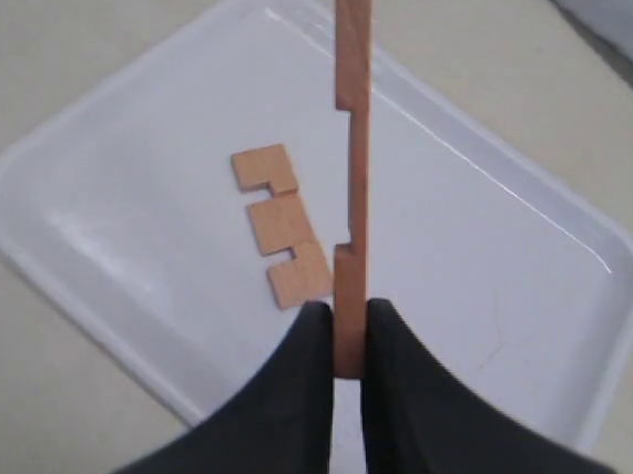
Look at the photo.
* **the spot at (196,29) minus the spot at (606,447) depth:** 4.5 cm
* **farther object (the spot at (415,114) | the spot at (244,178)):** The spot at (415,114)
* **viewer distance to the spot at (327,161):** 26.8 cm
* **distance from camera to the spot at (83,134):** 24.6 cm
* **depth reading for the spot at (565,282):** 26.6 cm
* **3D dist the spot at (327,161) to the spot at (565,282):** 13.0 cm
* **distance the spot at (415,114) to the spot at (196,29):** 12.3 cm
